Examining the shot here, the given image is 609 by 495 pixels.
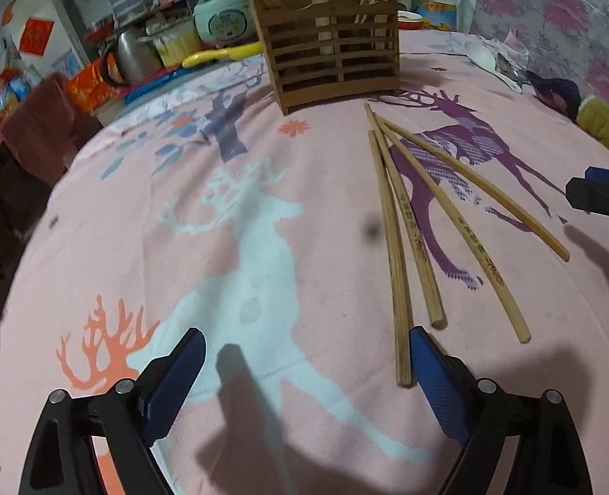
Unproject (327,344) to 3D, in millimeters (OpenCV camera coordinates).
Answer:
(11, 44, 117)

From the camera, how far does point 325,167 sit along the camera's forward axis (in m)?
0.193

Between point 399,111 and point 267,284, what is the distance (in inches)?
8.58

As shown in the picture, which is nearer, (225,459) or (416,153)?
(225,459)

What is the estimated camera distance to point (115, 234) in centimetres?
18.8

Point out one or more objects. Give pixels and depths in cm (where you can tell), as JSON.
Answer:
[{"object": "slatted wooden utensil holder", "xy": [331, 50], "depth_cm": 22.1}, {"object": "rice cooker", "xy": [221, 13]}]

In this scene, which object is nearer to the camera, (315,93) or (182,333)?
(182,333)

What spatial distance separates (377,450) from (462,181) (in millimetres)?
177

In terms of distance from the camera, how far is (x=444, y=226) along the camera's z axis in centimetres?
14.7

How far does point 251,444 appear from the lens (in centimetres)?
9.3

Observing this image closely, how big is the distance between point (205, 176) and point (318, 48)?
0.561 feet

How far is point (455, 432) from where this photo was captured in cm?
5.8

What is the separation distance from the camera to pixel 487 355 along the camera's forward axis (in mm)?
99

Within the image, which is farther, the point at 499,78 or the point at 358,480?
the point at 499,78

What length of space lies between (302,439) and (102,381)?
124mm

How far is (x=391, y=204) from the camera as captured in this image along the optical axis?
0.533 ft

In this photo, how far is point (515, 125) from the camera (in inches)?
8.01

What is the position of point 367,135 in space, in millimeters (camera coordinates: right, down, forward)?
(54, -97, 214)
